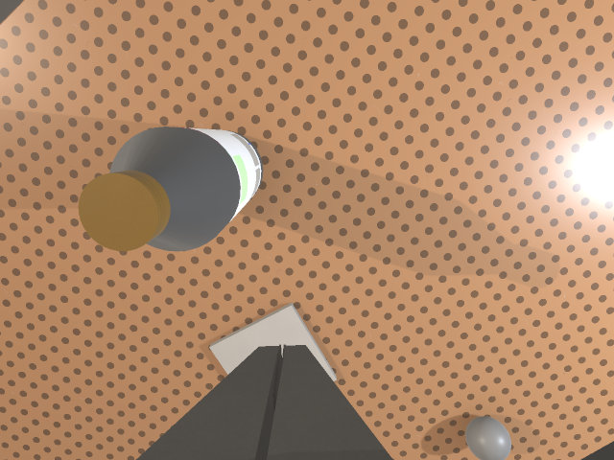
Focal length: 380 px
**Question:** Do the fingers need to come up or go down in the wrist cam's view to aim at the ball?
**Answer:** Down.

**Question:** Robot, how far forward along the gripper's axis is the bottle from your fingertips? Answer in centimeters. Round it.
**Answer:** 7 cm.

**Question:** Is pixel (73, 337) at a distance of less than 14 cm from the tips of the gripper fingers?
**Answer:** No.

**Question:** In the left-right direction, how far is the bottle from the fingers? Answer in centimeters. Round it.
**Answer:** Left 5 cm.

**Question:** The ball is on the left or the right of the end effector?
**Answer:** Right.

**Question:** fingertips—pixel (64, 61) distance? Answer in centimeters. Round it.
**Answer:** 32 cm.

